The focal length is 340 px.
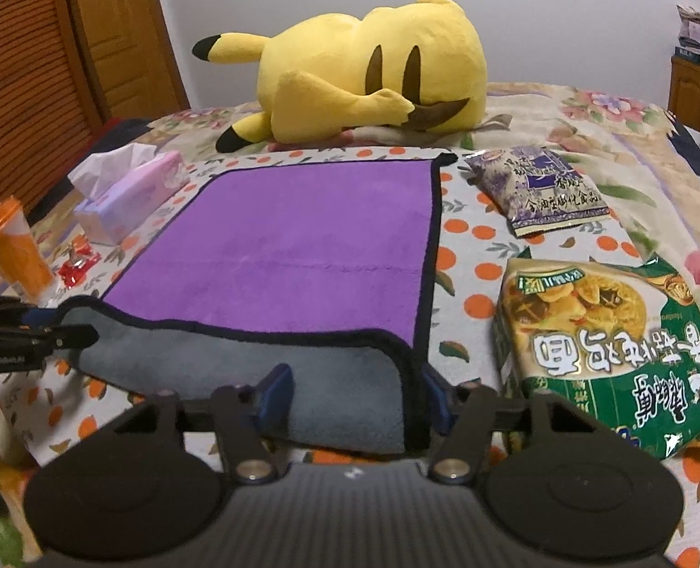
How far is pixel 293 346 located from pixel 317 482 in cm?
13.1

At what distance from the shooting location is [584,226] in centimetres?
25.2

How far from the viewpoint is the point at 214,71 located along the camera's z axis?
149.5 centimetres

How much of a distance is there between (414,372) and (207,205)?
0.326 metres

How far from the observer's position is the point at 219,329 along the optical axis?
0.694 feet

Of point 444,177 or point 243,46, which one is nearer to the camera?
point 444,177

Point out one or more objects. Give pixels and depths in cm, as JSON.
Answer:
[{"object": "green noodle packet", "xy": [613, 352], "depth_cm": 12.0}, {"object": "purple-patterned snack bag", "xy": [540, 189], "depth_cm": 25.7}, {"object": "towel", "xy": [299, 248], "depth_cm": 27.3}]

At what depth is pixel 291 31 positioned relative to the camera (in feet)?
1.471

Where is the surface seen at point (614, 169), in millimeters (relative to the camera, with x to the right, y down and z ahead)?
(365, -162, 340)

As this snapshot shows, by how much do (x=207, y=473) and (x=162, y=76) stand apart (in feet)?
6.755

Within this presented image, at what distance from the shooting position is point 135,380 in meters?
0.175

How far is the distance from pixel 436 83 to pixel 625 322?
0.409 metres

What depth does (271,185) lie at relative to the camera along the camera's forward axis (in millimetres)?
375

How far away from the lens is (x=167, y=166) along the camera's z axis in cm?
40.2

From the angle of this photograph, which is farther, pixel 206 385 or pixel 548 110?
pixel 548 110

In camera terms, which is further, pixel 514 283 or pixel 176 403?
pixel 514 283

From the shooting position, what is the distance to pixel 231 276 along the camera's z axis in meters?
0.260

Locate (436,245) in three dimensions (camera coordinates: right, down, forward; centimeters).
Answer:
(6.6, -3.0, 25.2)
